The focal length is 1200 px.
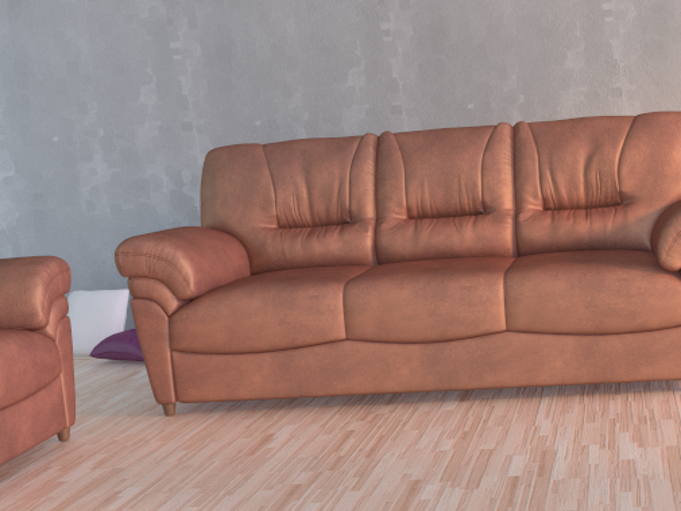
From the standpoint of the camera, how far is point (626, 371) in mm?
3960

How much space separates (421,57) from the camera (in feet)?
18.9

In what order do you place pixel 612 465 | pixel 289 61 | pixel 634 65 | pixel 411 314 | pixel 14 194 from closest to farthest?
pixel 612 465 → pixel 411 314 → pixel 634 65 → pixel 289 61 → pixel 14 194

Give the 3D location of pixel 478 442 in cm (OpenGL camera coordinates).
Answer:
(41, -56, -354)

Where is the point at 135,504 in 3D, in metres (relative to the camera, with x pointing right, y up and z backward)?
(-0.55, -0.67, -3.24)

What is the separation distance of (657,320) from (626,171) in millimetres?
862

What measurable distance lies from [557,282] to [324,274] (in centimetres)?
90

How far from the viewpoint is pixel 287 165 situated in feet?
16.2

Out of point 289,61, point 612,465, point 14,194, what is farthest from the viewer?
point 14,194

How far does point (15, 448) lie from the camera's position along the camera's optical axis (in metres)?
3.72

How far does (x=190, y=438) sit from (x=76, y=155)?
261 cm

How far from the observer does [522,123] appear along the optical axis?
15.7ft

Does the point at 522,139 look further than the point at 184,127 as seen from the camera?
No

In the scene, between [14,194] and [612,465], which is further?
[14,194]

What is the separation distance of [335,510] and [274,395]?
127 cm

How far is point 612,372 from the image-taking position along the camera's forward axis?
3.97 metres

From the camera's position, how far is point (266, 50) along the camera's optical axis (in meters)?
5.92

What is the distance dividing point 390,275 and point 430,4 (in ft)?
6.55

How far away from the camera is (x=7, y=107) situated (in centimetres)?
624

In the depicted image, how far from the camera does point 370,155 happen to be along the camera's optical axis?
4.88 meters

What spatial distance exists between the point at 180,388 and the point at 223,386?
0.53 feet

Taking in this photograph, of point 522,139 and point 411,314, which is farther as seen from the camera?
point 522,139

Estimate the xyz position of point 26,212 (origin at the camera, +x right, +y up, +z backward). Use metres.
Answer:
(-1.58, 0.21, -6.28)
